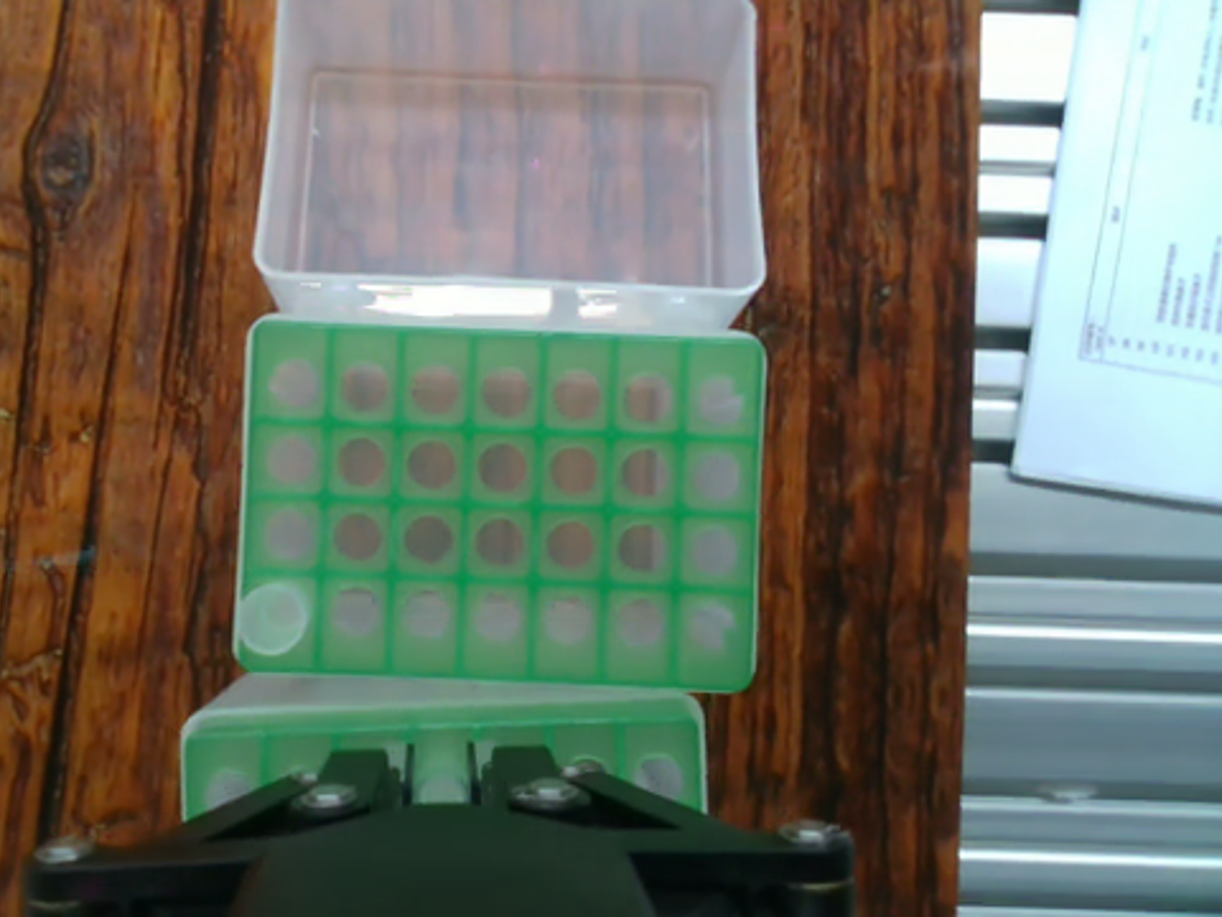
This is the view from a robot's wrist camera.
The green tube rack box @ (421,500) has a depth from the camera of 10.6 inches.
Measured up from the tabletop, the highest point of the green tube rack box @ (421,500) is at 5.6 inches.
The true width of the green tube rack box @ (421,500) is 3.2 inches.
